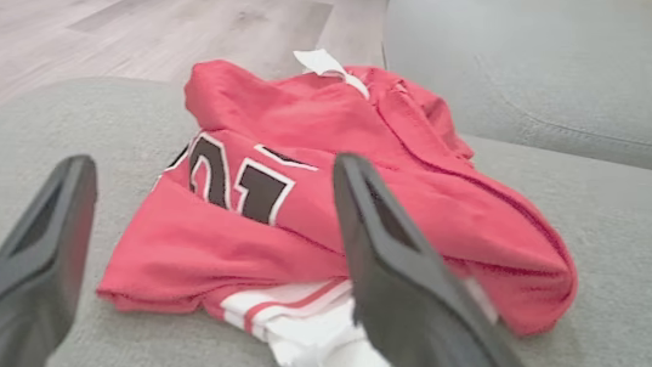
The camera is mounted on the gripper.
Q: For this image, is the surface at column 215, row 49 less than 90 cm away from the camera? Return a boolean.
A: false
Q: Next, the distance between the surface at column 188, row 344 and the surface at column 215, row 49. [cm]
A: 153.3 cm
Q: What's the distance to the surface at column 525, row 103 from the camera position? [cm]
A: 69.4 cm
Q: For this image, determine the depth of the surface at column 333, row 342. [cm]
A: 21.4 cm
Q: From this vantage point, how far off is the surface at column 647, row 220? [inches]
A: 15.3 in
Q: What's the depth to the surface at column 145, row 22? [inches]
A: 70.6 in
